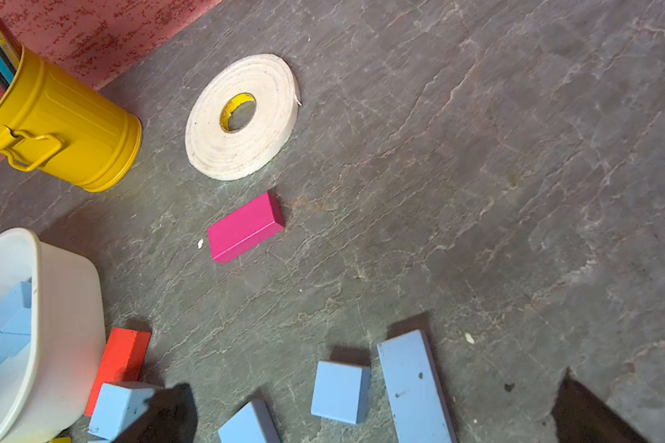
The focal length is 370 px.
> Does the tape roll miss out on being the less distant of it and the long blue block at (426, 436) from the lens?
yes
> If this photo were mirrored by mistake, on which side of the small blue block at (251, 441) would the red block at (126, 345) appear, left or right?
right
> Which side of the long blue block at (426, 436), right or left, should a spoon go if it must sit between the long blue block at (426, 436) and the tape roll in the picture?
left
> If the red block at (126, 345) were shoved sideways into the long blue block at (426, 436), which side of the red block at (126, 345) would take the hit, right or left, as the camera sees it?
right
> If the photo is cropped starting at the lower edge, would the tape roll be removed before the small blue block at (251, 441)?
no
